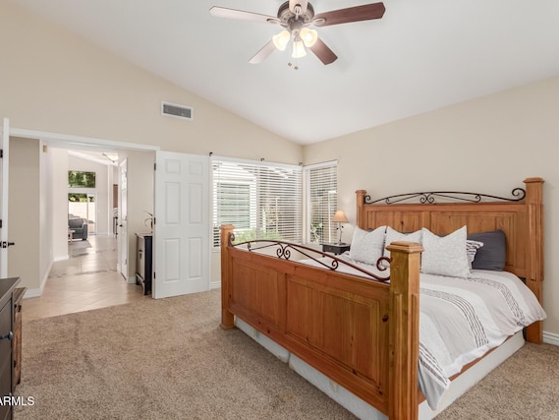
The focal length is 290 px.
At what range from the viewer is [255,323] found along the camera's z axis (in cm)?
275

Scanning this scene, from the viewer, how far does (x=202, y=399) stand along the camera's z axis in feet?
6.61

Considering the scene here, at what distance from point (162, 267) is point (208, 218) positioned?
3.27 feet

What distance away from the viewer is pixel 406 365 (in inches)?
59.0

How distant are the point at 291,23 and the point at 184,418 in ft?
9.13

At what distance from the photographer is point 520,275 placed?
2.97 metres

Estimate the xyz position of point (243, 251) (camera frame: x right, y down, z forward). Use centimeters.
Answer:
(-37, 42, 300)

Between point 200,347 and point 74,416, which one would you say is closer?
point 74,416

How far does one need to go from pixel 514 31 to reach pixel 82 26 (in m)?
4.57

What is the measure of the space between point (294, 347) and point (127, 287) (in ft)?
12.2

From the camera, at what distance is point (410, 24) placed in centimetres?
253

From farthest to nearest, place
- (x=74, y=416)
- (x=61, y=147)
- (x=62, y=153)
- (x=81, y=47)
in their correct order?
(x=62, y=153)
(x=61, y=147)
(x=81, y=47)
(x=74, y=416)

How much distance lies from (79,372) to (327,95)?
3898 millimetres

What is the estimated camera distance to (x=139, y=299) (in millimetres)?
4251

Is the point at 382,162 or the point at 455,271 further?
the point at 382,162

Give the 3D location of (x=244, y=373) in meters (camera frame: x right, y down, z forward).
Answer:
(-0.28, 1.29, 2.33)

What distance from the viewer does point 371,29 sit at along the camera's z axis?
267 cm

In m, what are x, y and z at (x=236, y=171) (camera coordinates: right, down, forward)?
(-0.75, -0.67, 5.11)

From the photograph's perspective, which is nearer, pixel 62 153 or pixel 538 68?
pixel 538 68

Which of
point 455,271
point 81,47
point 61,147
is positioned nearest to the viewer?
point 455,271

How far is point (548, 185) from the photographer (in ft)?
9.41

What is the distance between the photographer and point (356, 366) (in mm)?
1787

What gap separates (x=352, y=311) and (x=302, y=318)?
53 centimetres
